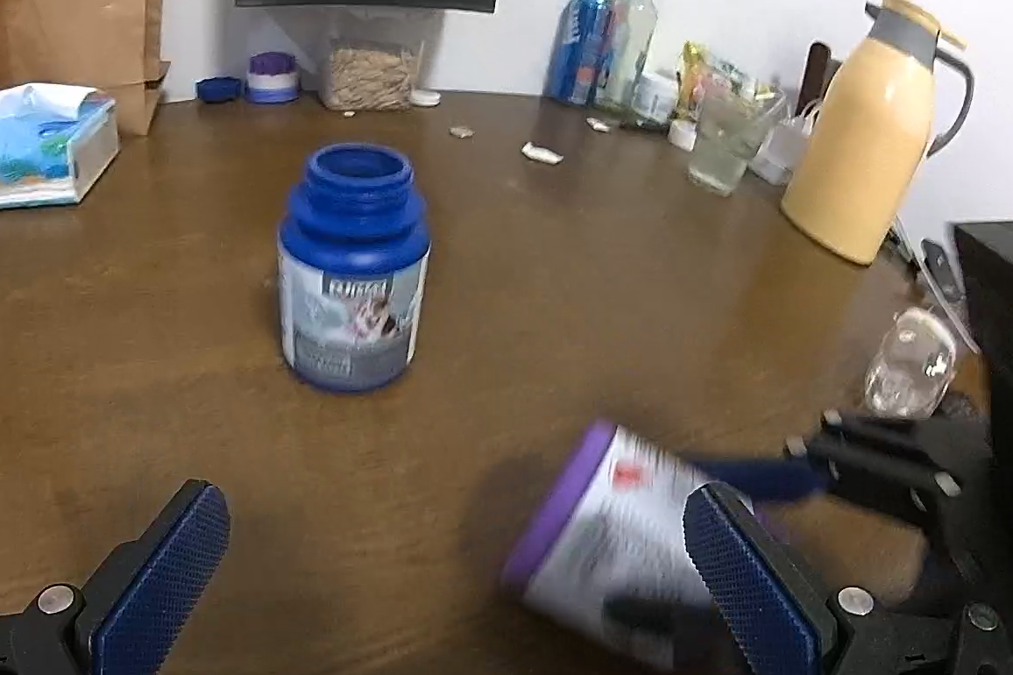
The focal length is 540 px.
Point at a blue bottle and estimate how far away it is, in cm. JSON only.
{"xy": [354, 288], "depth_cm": 20.4}
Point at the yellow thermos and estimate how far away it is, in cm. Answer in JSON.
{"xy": [862, 139], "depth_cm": 42.5}
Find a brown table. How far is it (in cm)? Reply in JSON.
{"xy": [21, 385], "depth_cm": 20.2}
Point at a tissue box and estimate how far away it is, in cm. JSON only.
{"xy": [30, 157], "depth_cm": 28.7}
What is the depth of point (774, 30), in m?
0.762
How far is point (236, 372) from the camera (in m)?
0.240
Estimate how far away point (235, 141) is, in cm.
44.0
